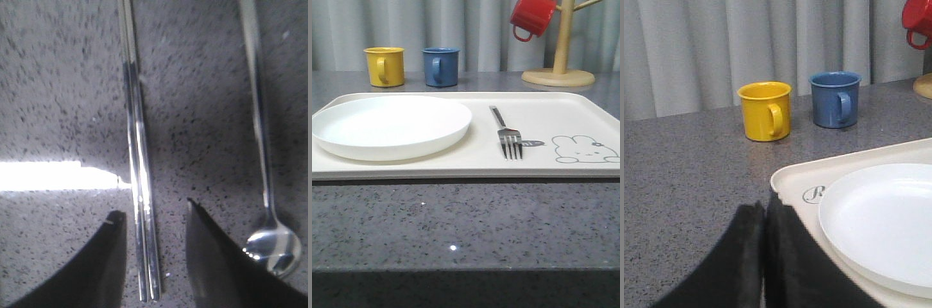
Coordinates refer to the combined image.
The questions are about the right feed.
Pick the nearer of the spot at [698, 305] and the yellow mug near [764, 109].
the spot at [698, 305]
The spot at [667, 3] — depth? Roughly is fine.
663 mm
Which one is closer to the lens, the spot at [831, 9] or the spot at [626, 195], in this image?
the spot at [626, 195]
Report the depth difference of the spot at [883, 28] with respect to the spot at [926, 164]. Roughly is fine.
332 mm
I'd like the distance from the camera to the spot at [896, 17]. Roughly is fine.
794 mm
